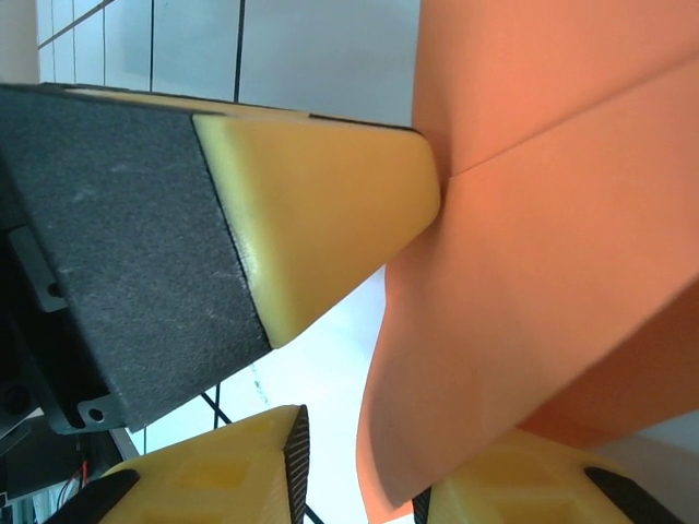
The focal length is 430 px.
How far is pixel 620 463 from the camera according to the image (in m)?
0.07

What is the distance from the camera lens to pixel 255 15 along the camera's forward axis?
0.15 meters

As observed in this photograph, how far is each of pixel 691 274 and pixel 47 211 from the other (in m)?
0.09

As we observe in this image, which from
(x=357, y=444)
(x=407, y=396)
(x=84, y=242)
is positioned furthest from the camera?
(x=357, y=444)

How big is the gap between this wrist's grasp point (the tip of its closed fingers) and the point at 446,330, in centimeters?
2.8

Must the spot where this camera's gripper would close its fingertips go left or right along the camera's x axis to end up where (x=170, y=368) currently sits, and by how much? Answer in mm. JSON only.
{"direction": "left", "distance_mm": 30}

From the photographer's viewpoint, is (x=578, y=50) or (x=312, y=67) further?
(x=312, y=67)

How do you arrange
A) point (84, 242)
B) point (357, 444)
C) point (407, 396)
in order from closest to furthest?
point (84, 242), point (407, 396), point (357, 444)

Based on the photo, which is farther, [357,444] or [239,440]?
[357,444]

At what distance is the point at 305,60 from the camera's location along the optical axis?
133mm

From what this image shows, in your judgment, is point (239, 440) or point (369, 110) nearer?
point (239, 440)

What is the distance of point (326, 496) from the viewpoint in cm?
13.9

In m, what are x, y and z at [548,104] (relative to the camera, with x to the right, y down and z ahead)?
(0.036, -0.029, 0.077)

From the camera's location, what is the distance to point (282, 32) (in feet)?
0.46

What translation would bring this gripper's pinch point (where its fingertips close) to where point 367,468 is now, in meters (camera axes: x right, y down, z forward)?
(0.003, 0.021, 0.025)

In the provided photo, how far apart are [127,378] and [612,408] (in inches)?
3.26

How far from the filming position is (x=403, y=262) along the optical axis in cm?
10.4

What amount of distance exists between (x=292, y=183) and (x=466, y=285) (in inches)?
1.82

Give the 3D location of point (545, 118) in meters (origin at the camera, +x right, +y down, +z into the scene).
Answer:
(0.036, -0.027, 0.078)

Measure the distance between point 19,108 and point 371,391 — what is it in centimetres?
9.4

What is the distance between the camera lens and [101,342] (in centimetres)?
6.8

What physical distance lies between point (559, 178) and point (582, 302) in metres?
0.02

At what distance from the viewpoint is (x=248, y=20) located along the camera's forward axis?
0.16 metres

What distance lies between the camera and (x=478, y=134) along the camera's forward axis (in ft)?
0.29

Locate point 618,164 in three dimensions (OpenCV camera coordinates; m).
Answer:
(0.044, -0.017, 0.069)

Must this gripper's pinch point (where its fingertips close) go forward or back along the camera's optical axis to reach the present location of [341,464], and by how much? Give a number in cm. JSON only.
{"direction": "forward", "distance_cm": 4.0}
